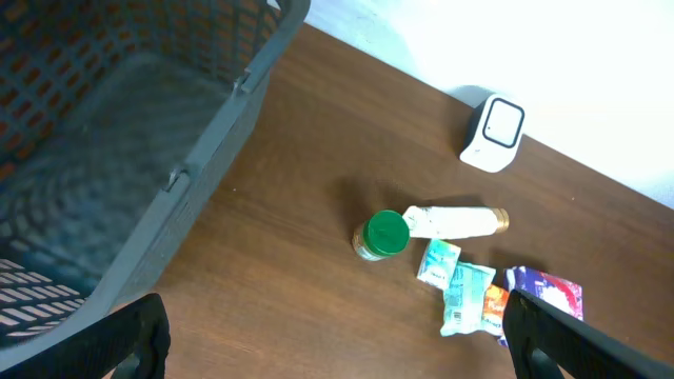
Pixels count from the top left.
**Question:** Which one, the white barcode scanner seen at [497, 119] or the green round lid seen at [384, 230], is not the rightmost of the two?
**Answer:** The green round lid.

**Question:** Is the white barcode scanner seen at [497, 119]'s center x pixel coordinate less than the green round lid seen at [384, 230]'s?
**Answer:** No.

